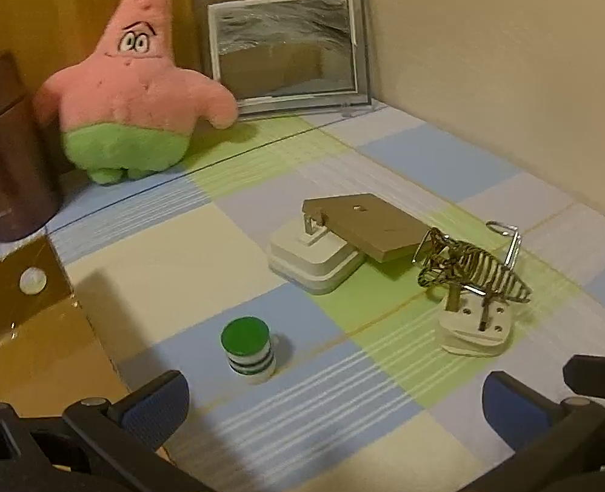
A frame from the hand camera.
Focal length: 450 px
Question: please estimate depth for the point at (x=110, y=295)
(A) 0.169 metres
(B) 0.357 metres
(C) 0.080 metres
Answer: B

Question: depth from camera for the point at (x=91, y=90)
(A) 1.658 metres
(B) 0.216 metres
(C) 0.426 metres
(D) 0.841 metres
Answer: C

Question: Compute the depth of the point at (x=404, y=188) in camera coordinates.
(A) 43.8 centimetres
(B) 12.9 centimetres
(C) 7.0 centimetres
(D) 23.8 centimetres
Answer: A

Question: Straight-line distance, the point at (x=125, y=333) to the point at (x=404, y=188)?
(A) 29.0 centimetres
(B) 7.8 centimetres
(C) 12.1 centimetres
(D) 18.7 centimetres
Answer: A

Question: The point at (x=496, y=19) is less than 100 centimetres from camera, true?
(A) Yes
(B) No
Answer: A

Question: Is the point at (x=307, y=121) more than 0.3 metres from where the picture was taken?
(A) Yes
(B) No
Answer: A

